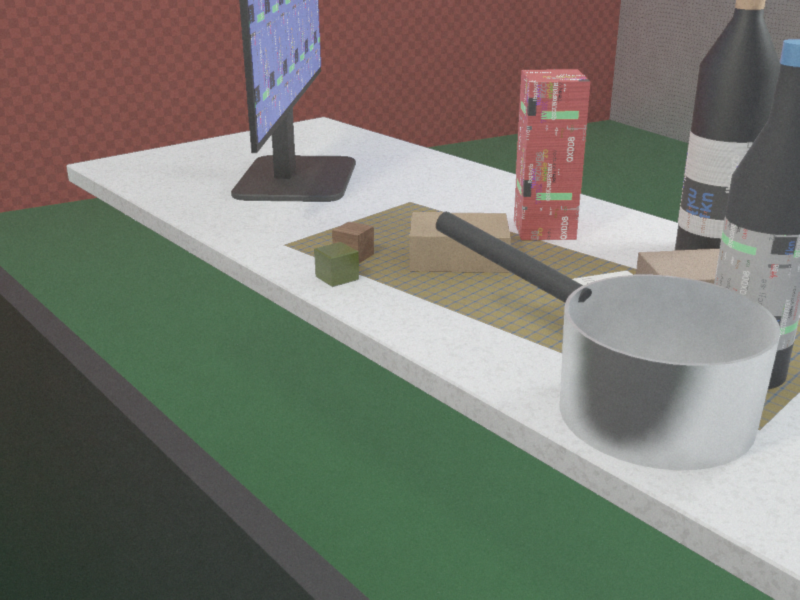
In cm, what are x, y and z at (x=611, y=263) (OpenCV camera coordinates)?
(25.8, -4.5, 106.7)

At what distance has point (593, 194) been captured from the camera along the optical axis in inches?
139.98

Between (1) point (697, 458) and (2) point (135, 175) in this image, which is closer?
(1) point (697, 458)

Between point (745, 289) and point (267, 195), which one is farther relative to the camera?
point (267, 195)

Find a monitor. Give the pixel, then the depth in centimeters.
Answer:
(273, 94), 117.3 centimeters

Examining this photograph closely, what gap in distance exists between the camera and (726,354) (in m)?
0.779

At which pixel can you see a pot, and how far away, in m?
(647, 391), 0.660 m

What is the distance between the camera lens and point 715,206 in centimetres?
102.0

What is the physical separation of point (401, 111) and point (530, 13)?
2.688ft

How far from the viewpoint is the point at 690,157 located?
3.385ft

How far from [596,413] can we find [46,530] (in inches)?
21.84

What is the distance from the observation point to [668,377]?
2.131ft

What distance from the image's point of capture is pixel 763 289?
2.471 ft

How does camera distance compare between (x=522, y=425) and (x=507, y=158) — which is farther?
(x=507, y=158)

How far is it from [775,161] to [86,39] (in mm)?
3116

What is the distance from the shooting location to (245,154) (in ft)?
5.006

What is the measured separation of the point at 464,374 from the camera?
2.700 ft

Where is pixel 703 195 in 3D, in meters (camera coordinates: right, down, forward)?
(0.356, -0.122, 1.024)

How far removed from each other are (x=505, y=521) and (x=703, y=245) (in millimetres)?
841
